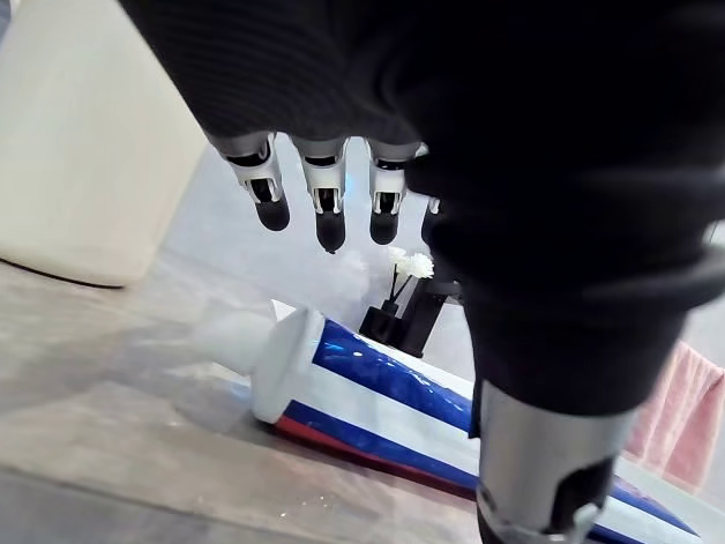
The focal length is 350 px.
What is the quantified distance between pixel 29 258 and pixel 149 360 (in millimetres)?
106

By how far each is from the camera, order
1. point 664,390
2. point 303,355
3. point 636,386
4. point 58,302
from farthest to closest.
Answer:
point 664,390 > point 58,302 > point 303,355 > point 636,386

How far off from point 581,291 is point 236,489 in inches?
3.35

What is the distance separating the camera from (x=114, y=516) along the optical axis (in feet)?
0.201

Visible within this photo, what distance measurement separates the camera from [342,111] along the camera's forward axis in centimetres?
7.5

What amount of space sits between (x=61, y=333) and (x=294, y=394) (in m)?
0.080

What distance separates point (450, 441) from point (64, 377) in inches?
4.97

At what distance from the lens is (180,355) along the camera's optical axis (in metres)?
0.142

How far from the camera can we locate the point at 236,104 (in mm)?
88

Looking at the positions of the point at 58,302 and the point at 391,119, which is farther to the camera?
the point at 58,302

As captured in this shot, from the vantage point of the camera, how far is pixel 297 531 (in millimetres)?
77

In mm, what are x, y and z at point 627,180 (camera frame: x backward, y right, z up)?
(-45, 34, 12)

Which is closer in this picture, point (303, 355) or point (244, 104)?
point (244, 104)

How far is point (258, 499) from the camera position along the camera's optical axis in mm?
82

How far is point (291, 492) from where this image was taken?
0.090 m

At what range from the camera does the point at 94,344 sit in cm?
11.8

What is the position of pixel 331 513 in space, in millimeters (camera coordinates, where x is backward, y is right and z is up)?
(-87, -8, -61)

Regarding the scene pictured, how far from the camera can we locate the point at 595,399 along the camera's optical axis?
5.9 cm

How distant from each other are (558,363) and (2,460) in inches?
4.06

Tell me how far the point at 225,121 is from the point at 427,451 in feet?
0.422

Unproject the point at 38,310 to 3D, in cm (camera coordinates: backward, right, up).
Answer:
(-13.2, -12.1, -1.4)

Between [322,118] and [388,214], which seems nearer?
[322,118]

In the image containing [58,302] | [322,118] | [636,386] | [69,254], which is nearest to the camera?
[636,386]
